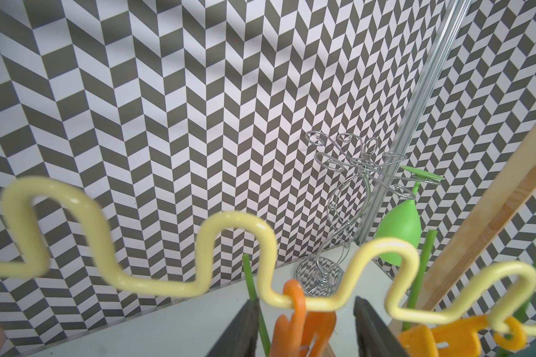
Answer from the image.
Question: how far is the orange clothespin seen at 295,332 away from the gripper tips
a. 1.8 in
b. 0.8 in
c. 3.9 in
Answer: b

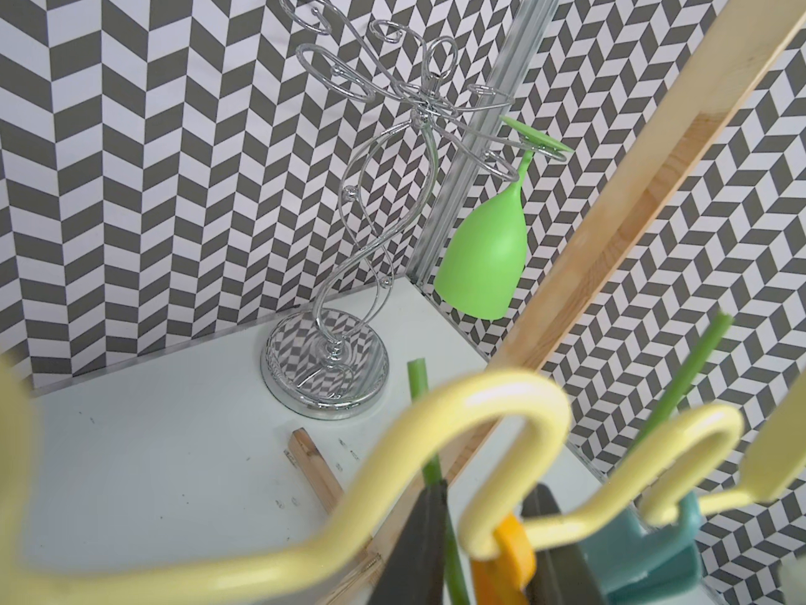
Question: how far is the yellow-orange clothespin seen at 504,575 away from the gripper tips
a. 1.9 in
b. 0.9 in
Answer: b

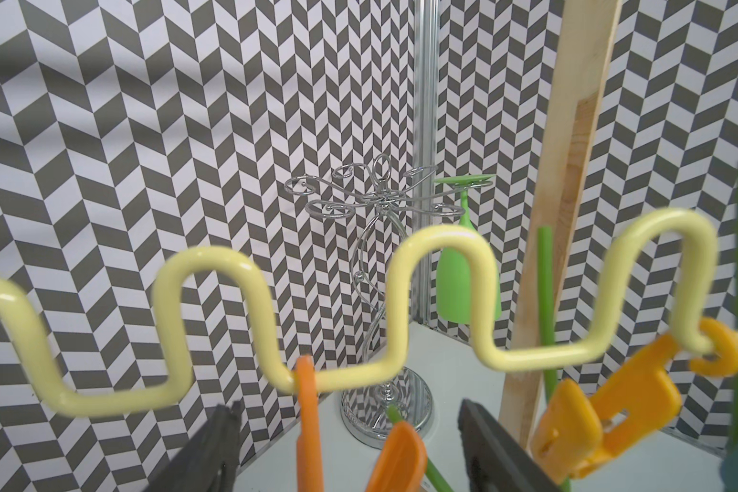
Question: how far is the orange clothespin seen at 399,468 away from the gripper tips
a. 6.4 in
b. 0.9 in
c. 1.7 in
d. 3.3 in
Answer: b

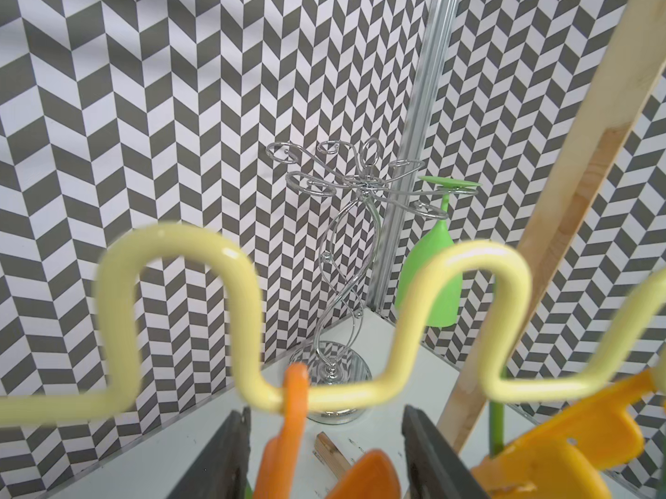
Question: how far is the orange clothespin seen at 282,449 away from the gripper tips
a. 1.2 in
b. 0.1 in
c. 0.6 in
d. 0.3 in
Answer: a

